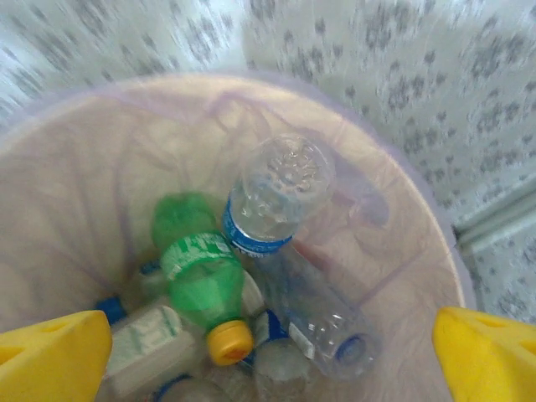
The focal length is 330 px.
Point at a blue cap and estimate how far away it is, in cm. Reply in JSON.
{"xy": [112, 307], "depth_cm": 30.7}
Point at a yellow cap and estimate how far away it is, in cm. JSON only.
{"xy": [229, 341], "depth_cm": 21.6}
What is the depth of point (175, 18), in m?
0.329
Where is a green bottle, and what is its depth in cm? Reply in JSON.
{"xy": [203, 271], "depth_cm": 25.1}
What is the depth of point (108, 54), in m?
0.376
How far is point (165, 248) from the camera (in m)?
0.286
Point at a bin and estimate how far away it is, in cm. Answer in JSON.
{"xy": [90, 159], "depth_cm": 21.8}
